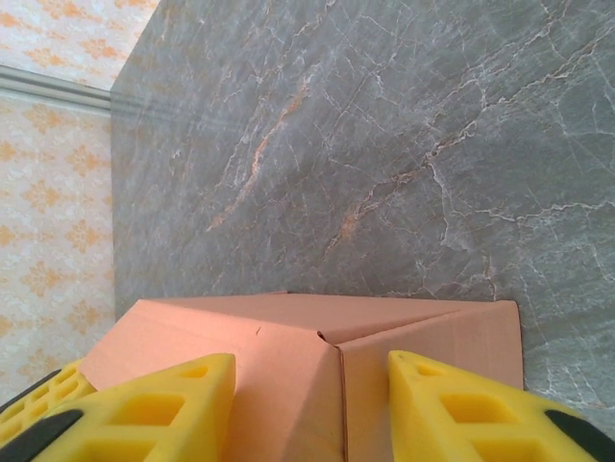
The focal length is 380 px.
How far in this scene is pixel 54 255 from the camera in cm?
63.6

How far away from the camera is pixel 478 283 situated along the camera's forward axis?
16.2cm

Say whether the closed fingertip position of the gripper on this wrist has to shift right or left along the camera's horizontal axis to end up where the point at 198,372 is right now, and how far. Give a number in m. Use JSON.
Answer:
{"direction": "left", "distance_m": 0.025}

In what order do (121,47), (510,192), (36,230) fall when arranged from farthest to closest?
(36,230)
(121,47)
(510,192)

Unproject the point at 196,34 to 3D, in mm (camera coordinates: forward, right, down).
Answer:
(391, -121, -203)

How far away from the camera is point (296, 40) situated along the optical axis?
26.2 cm

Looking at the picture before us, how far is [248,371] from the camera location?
0.306 feet

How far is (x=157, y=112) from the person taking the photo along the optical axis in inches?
18.84

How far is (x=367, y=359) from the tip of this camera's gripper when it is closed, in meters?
0.015

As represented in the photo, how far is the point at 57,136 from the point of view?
2.198 ft

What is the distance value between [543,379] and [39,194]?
75.2cm

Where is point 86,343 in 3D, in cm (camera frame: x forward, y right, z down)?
(64.3, -38.9, 19.9)

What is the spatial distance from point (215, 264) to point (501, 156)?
0.262 m

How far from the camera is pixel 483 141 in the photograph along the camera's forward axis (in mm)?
161

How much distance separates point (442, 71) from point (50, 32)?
0.611m

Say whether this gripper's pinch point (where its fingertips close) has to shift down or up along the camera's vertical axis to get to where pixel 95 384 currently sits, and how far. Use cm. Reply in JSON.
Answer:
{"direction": "down", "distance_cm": 3.0}

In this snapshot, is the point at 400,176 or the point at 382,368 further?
the point at 400,176

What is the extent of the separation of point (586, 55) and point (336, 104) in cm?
12.8

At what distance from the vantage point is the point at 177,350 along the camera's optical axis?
12.6 centimetres

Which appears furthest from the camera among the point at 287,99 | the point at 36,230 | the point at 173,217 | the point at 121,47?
the point at 36,230

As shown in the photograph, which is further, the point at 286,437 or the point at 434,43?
the point at 434,43

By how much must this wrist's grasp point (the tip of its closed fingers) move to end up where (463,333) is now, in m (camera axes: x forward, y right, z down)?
(0.024, 0.048, -0.002)

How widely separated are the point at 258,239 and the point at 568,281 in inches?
8.20

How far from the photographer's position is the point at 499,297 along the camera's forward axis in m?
0.155

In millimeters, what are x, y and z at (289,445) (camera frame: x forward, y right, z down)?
(73, -4, 43)

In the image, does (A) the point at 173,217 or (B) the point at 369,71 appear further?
(A) the point at 173,217

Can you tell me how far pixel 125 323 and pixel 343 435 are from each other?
0.435 feet
